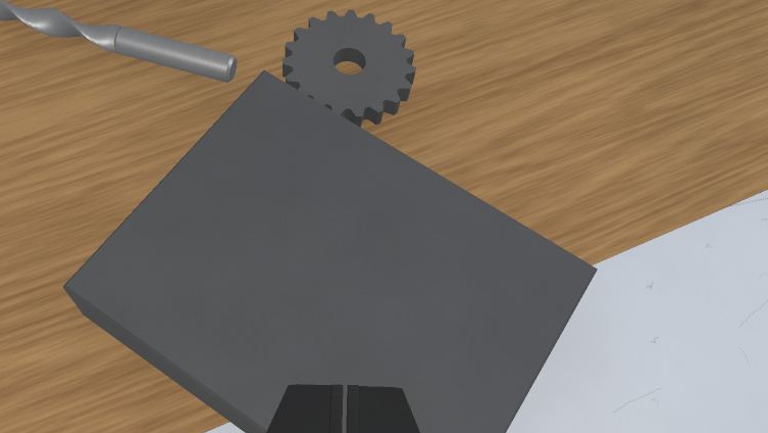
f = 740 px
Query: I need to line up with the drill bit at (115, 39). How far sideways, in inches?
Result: left: 3.5 in
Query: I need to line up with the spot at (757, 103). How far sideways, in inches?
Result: right: 6.3 in
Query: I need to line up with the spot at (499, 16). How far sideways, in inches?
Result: right: 2.4 in
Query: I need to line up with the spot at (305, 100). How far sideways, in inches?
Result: left: 0.6 in
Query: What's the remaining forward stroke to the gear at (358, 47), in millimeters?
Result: 193 mm
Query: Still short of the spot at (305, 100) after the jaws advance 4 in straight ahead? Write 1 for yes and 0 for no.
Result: 1
